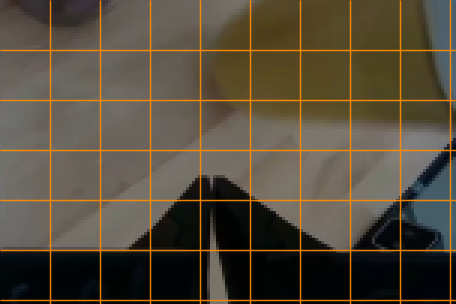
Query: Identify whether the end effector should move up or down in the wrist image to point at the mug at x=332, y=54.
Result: up
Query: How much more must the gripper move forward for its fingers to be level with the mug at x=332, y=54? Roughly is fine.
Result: approximately 36 mm
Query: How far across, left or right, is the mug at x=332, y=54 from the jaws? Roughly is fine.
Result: 52 mm right
